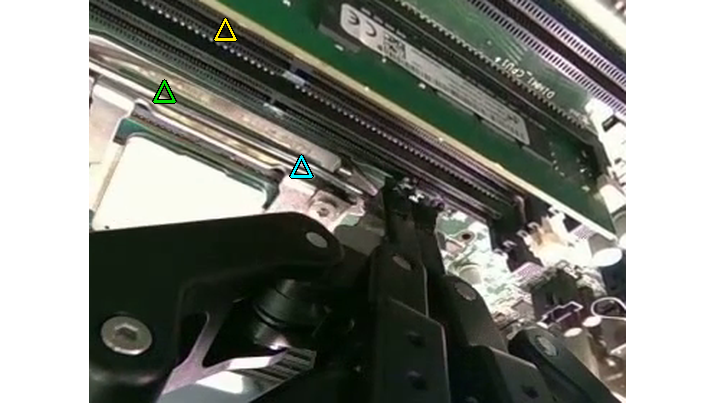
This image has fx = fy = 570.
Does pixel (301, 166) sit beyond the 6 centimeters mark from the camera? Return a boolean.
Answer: true
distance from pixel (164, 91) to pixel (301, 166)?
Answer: 3.8 centimeters
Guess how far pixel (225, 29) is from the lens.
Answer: 12.3 centimeters
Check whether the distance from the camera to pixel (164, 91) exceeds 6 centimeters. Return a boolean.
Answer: true
